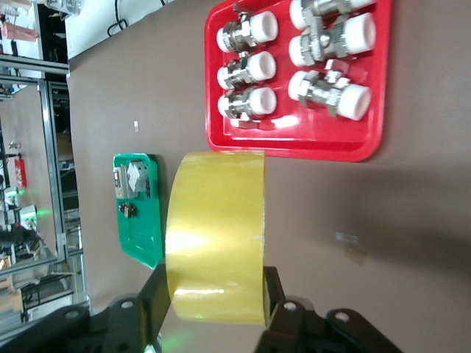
how long is the tape actually, not in the image
=> 0.094 m
Any idea how wide the tape is?
=> 0.049 m
distance camera the tape
=> 0.140 m
